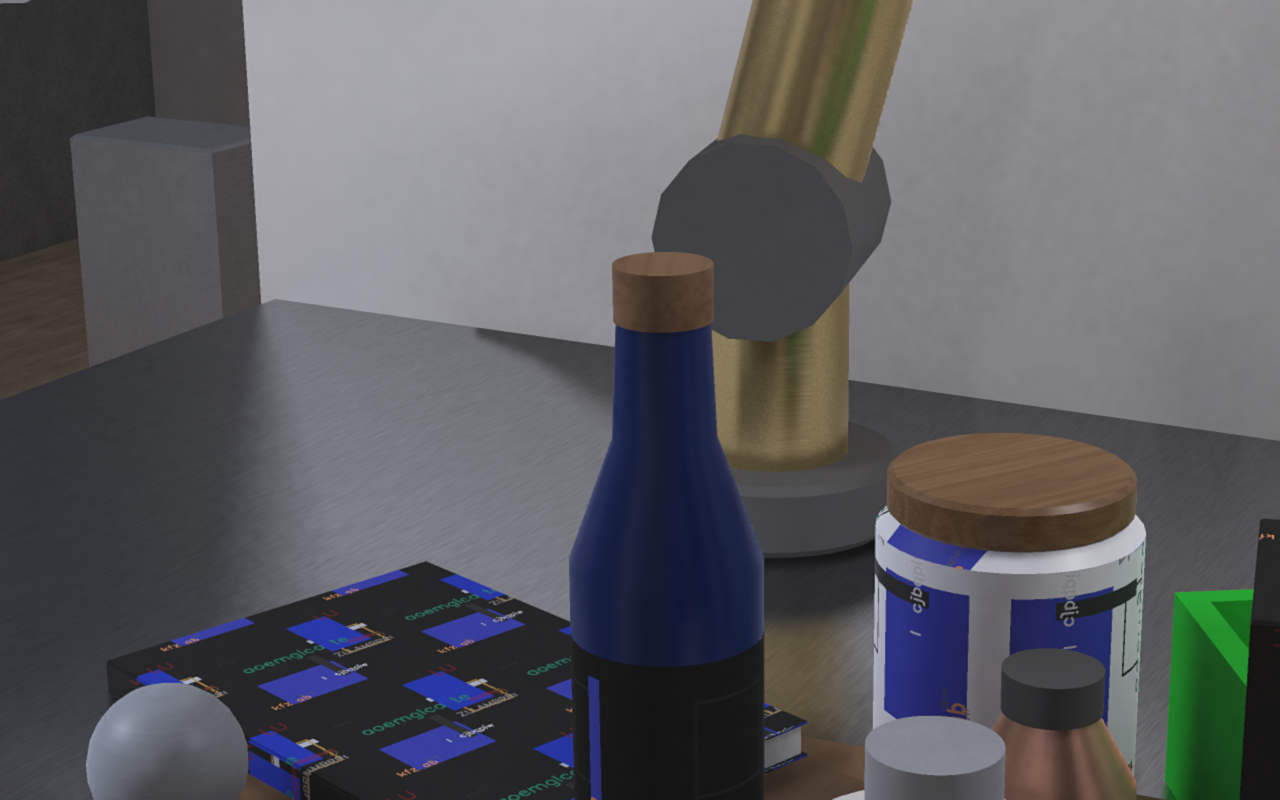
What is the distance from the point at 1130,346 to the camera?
1322 mm

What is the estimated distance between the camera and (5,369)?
388.2 cm

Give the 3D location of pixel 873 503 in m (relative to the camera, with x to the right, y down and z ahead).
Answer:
(0.110, 0.049, 1.147)

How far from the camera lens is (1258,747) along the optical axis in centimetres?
54.0

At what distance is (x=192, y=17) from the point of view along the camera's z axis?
480.5 centimetres

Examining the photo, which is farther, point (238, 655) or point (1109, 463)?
point (238, 655)

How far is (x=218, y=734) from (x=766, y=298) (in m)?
0.365

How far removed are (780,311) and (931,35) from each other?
0.951ft

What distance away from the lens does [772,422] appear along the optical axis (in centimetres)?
114.2

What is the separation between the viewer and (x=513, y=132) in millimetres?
1484

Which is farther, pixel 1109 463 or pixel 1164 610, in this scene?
pixel 1164 610

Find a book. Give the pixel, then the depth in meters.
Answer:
[398,692], 0.960 meters

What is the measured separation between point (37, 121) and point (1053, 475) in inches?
159.85

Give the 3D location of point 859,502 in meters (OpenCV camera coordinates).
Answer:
(0.102, 0.048, 1.140)

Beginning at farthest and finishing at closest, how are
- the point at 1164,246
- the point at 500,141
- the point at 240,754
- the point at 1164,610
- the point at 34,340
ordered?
the point at 34,340, the point at 500,141, the point at 1164,246, the point at 1164,610, the point at 240,754

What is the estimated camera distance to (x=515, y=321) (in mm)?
1521

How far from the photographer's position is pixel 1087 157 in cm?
130.6

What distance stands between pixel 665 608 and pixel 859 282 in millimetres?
694

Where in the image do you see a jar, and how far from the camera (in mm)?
(1005, 574), 771 mm
